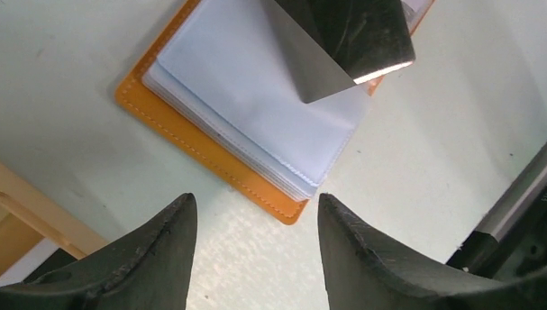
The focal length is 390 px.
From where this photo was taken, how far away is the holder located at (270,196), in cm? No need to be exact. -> approximately 19 cm
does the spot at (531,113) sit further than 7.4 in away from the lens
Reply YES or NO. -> YES
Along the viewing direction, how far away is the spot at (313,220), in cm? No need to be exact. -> approximately 21 cm
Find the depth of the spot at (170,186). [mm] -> approximately 173 mm
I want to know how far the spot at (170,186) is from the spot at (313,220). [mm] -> approximately 77 mm
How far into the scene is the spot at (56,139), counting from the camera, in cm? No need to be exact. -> approximately 15 cm
